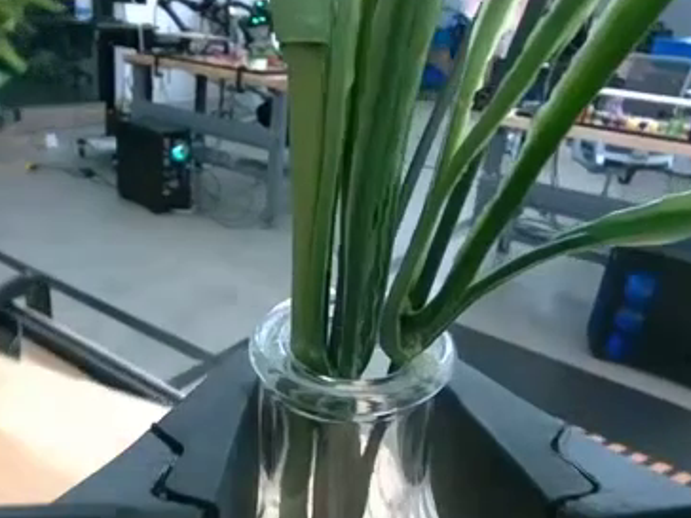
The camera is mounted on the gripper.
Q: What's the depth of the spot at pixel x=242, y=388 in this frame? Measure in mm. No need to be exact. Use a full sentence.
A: From where the picture was taken, the spot at pixel x=242, y=388 is about 87 mm away.
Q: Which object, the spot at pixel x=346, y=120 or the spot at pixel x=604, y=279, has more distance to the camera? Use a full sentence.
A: Depth comparison of the spot at pixel x=346, y=120 and the spot at pixel x=604, y=279: the farther is the spot at pixel x=604, y=279.
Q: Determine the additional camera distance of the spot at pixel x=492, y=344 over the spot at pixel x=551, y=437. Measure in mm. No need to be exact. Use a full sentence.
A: The front-to-back separation from the spot at pixel x=551, y=437 back to the spot at pixel x=492, y=344 is 2461 mm.
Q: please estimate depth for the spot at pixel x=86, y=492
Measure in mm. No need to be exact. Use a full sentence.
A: Along the camera's viewing axis, the spot at pixel x=86, y=492 is 58 mm out.
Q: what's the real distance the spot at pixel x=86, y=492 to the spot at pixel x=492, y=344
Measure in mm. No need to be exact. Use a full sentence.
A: The segment joining the spot at pixel x=86, y=492 and the spot at pixel x=492, y=344 has a length of 2572 mm.
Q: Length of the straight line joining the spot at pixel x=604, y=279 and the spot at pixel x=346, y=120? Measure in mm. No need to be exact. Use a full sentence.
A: distance from the spot at pixel x=604, y=279 to the spot at pixel x=346, y=120 is roughly 2643 mm
